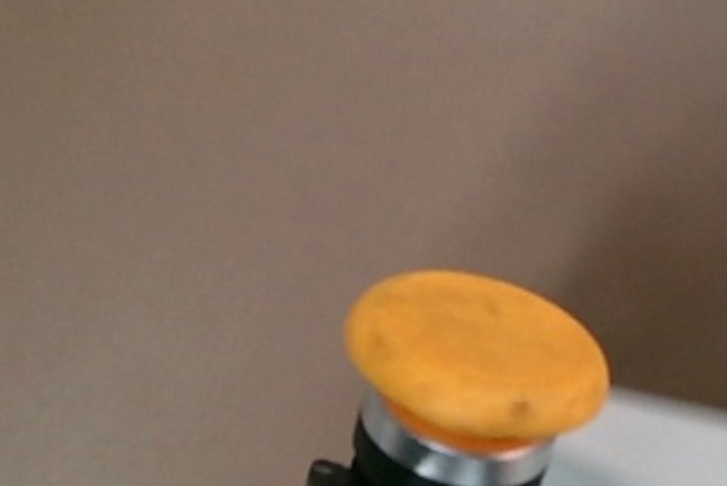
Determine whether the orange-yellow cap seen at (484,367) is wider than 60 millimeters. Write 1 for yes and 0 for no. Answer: 0
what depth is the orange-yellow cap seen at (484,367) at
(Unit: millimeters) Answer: 133 millimeters
